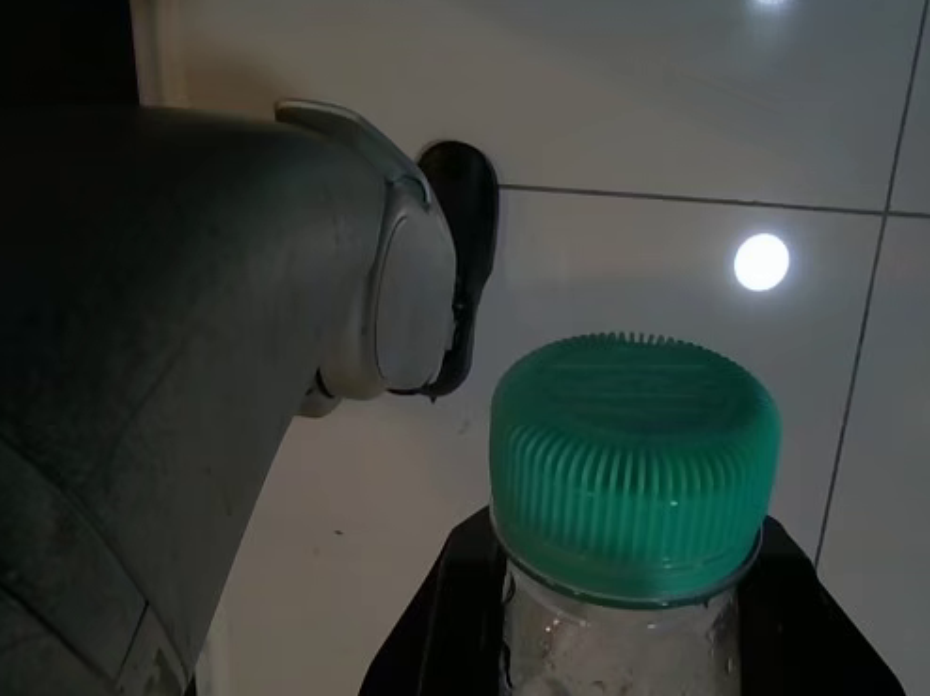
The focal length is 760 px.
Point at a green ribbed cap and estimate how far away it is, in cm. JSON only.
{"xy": [631, 450], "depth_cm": 6.7}
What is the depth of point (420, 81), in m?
0.56
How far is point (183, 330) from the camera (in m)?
0.12
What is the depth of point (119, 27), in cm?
54.9
